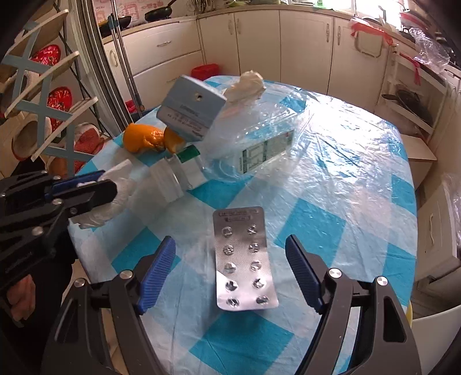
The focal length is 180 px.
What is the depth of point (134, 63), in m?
0.848
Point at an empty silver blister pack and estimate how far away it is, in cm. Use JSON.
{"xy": [243, 257], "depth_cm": 13.3}
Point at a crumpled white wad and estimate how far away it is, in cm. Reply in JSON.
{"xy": [123, 193], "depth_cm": 12.6}
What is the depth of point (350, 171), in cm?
18.2
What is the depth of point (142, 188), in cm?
19.9
